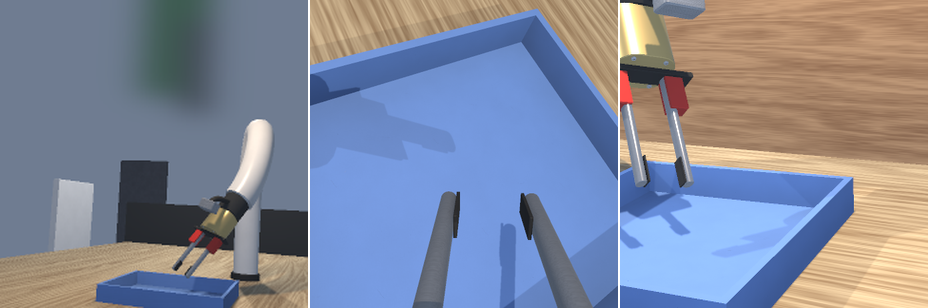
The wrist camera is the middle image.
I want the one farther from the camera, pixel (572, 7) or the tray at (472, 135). Pixel (572, 7).
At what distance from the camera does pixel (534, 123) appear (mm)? 248mm.
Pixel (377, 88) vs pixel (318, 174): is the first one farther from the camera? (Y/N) Y.
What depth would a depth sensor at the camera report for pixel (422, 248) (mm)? 188mm.
